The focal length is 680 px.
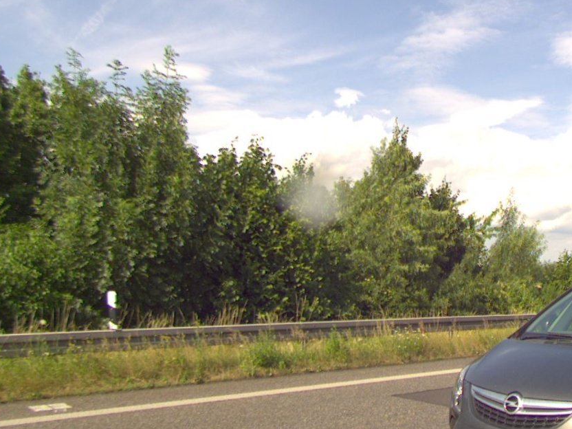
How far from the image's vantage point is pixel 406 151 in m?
22.5

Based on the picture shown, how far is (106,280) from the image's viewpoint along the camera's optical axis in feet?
42.3

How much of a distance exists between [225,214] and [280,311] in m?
2.32

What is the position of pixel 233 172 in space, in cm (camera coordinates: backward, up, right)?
(-1577, 89, -112)

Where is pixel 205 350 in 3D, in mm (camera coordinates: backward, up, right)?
(-10838, -2055, -1238)

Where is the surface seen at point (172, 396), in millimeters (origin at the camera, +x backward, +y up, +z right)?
(-8917, -2255, -1435)

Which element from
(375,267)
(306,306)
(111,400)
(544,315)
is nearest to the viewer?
(544,315)

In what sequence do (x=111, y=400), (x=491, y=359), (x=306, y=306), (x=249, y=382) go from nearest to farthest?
(x=491, y=359)
(x=111, y=400)
(x=249, y=382)
(x=306, y=306)

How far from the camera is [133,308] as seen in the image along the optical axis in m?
13.4

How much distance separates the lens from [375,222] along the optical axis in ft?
65.4

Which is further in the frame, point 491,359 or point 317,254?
point 317,254

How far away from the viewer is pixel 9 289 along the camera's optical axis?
12.2 meters

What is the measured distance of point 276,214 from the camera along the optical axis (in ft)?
50.5

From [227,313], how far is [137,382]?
4.50 meters

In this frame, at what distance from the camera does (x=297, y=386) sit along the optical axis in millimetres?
9543

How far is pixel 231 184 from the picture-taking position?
14965 millimetres

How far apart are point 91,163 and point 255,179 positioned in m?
3.55

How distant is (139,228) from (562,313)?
9564 millimetres

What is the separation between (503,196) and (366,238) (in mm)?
7818

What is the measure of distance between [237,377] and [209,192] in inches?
218

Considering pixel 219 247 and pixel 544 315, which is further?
pixel 219 247

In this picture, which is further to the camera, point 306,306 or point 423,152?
point 423,152

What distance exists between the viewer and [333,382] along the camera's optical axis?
981 centimetres
